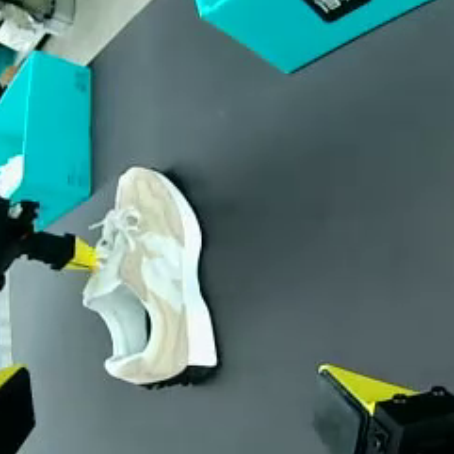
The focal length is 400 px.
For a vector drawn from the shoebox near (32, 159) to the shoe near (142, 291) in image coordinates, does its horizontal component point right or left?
Right.
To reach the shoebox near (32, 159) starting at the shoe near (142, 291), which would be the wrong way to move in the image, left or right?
Right.
